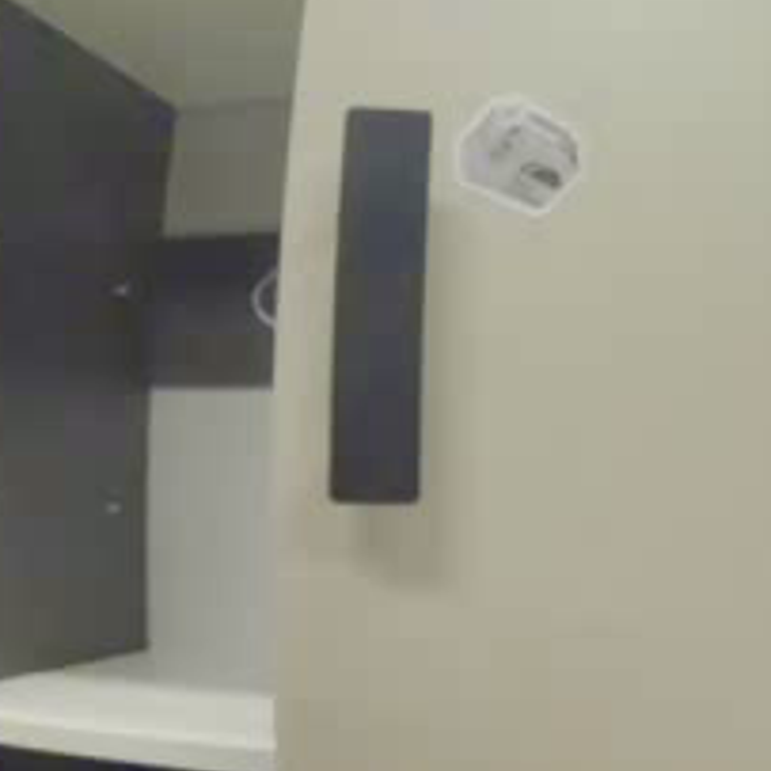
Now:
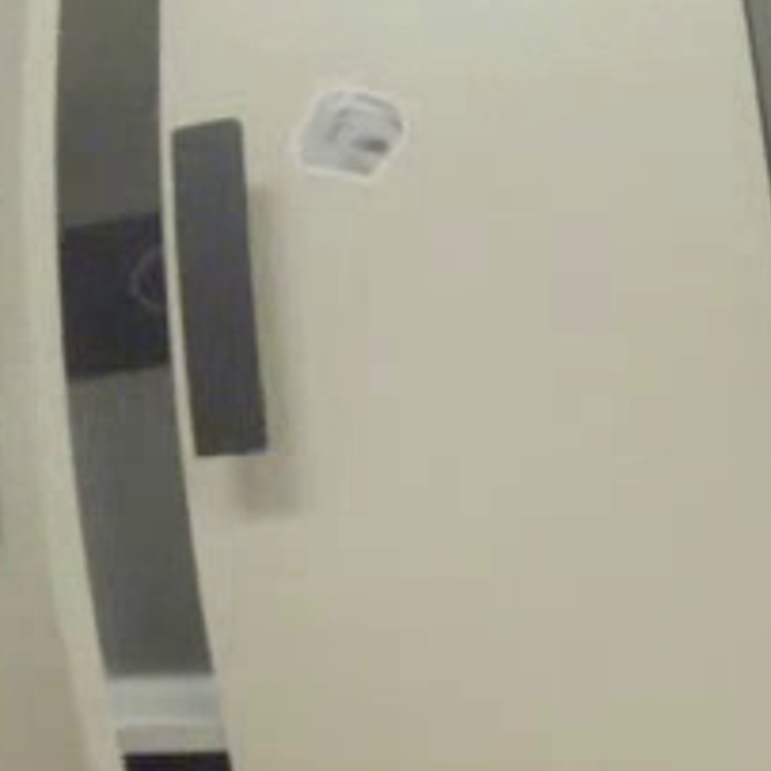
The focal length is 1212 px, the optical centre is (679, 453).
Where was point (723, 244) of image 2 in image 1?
out of view
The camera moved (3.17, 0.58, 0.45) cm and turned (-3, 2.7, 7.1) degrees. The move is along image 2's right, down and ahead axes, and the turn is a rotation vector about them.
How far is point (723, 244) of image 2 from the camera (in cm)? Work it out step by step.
Same point in image 1: out of view, so can't triangulate
Depth ≈ 49.1 cm
